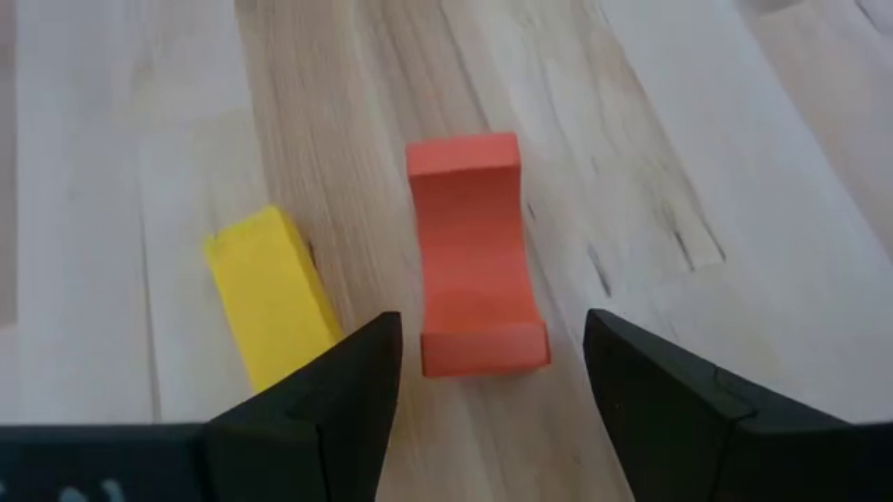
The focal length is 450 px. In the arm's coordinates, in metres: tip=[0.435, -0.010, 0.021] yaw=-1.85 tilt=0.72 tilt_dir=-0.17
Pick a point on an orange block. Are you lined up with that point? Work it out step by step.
Orange block: at (472, 251)
Spot straight below the gripper: (495, 333)
Offset right in the picture ≈ -0.006 m
Offset up in the picture ≈ 0.026 m
Picture right, in the arm's axes = (cos(yaw), sin(yaw)) = (cos(-1.85), sin(-1.85)) = (-0.276, -0.961)
Picture up, in the arm's axes = (-sin(yaw), cos(yaw)) = (0.961, -0.276)
Move = offset right * picture right + offset up * picture up = -0.006 * (-0.276, -0.961) + 0.026 * (0.961, -0.276) = (0.027, -0.001) m
Target = tip + move = (0.435, -0.010) + (0.027, -0.001) = (0.462, -0.011) m
Distance to move = sqrt(0.027^2 + (-0.001)^2) = 0.027 m
Lined up (within 0.02 m)? 0.027 >= 0.02, so no
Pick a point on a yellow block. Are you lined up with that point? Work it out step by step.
Yellow block: at (272, 292)
Spot straight below the gripper: (495, 333)
Offset right in the picture ≈ -0.061 m
Offset up in the picture ≈ 0.013 m
Picture right, in the arm's axes = (cos(yaw), sin(yaw)) = (cos(-1.85), sin(-1.85)) = (-0.276, -0.961)
Picture up, in the arm's axes = (-sin(yaw), cos(yaw)) = (0.961, -0.276)
Move = offset right * picture right + offset up * picture up = -0.061 * (-0.276, -0.961) + 0.013 * (0.961, -0.276) = (0.029, 0.055) m
Target = tip + move = (0.435, -0.010) + (0.029, 0.055) = (0.464, 0.045) m
Distance to move = sqrt(0.029^2 + 0.055^2) = 0.062 m
Lined up (within 0.02 m)? 0.062 >= 0.02, so no
